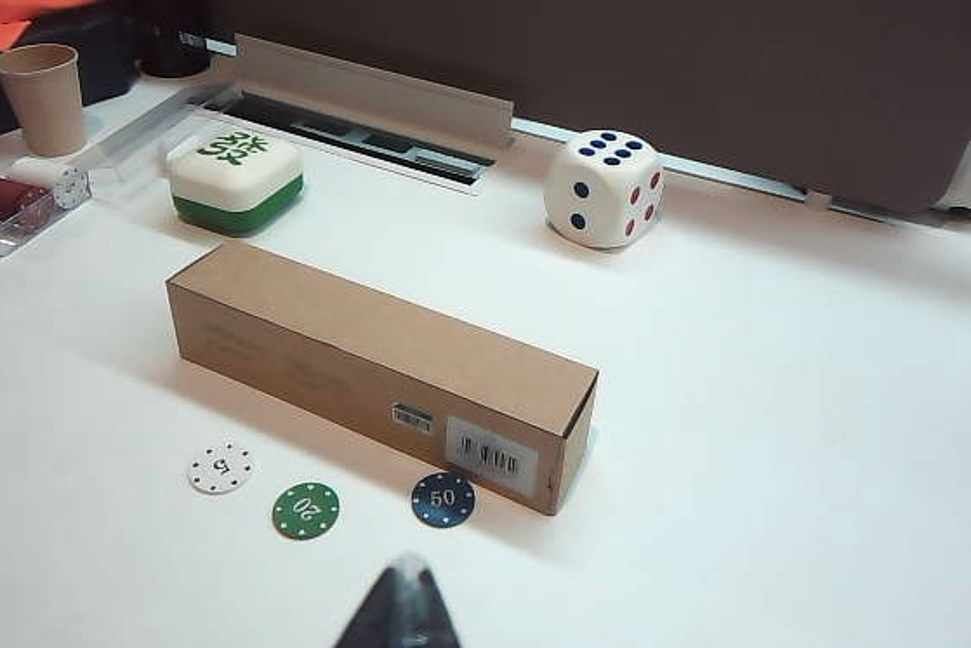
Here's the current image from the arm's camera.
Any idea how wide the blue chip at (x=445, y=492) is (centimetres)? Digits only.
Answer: 3.8
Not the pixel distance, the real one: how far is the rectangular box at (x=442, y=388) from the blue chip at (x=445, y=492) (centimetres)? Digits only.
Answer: 6.9
